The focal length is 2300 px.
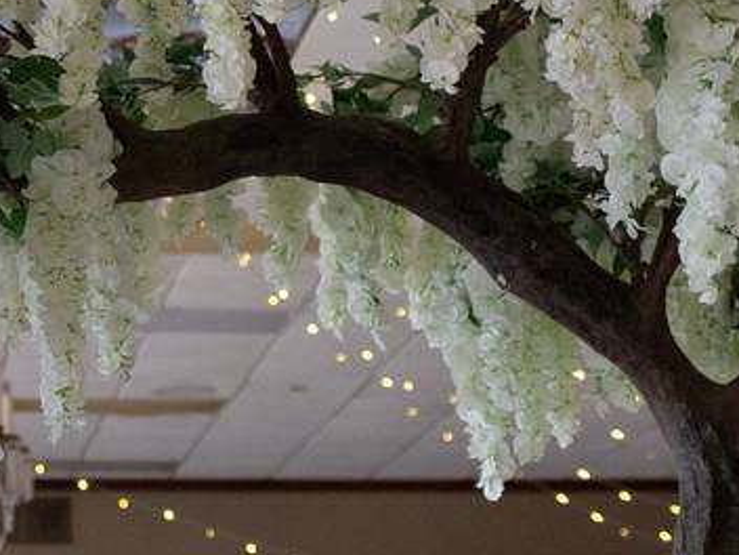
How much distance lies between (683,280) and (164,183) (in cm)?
119

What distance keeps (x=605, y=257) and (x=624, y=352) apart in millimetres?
389

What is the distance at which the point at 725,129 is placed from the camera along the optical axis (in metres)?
2.96

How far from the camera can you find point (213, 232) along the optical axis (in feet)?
12.2

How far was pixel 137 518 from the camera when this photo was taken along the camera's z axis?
12.8 metres

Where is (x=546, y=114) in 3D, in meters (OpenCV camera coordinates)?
(0.27, -0.25, 3.49)

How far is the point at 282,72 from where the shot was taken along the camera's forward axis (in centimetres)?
311

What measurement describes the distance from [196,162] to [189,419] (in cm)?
841

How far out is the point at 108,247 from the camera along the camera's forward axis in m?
3.07

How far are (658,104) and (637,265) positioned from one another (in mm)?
513

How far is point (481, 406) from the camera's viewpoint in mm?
3716

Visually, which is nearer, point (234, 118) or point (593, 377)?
point (234, 118)

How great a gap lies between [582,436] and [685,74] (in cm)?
898

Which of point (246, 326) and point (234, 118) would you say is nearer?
point (234, 118)

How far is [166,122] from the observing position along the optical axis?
3.38 m

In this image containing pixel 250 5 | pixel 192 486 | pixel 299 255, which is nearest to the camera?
pixel 250 5

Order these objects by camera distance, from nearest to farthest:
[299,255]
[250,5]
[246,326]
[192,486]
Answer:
[250,5] < [299,255] < [246,326] < [192,486]

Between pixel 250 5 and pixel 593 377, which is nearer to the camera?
pixel 250 5

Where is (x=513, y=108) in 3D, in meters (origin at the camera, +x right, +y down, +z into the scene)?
(0.22, -0.26, 3.51)

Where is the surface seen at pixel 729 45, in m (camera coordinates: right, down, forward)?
(0.46, -0.30, 2.97)

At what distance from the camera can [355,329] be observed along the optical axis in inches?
388

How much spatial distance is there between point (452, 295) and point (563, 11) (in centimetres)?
92

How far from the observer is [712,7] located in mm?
2989
